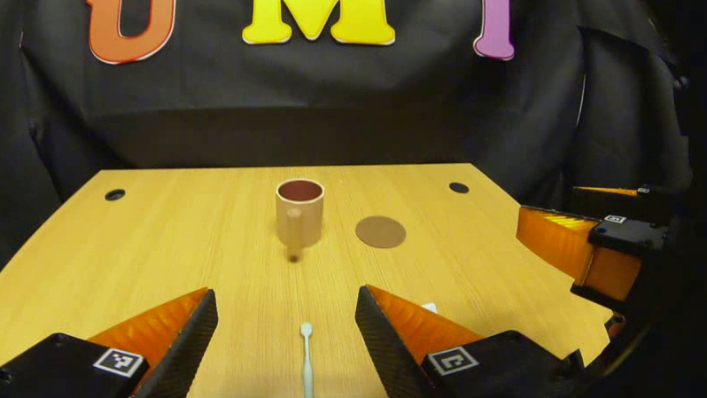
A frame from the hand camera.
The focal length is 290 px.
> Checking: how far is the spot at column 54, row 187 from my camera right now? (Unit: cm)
That's 47.6 centimetres.
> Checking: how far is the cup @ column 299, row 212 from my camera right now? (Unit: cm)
That's 37.4 centimetres.
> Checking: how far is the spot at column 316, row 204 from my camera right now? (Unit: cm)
That's 39.4 centimetres.
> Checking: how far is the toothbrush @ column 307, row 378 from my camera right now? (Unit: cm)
That's 23.8 centimetres.
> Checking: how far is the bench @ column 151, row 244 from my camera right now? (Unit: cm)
That's 36.4 centimetres.
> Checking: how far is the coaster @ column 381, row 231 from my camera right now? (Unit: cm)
That's 47.6 centimetres.
